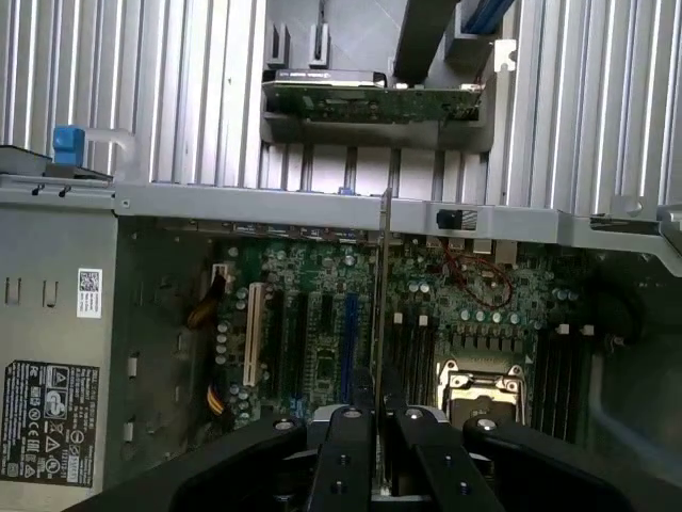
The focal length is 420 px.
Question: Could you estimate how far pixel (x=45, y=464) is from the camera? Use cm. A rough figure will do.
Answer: 22 centimeters

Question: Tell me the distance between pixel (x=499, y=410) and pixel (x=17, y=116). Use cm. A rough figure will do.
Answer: 50 centimeters

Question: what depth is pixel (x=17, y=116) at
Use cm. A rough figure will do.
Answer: 38 centimeters

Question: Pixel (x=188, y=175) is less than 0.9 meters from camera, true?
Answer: yes

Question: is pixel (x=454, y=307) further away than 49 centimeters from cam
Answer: no

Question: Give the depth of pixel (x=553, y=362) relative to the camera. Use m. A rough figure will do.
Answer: 0.35 meters

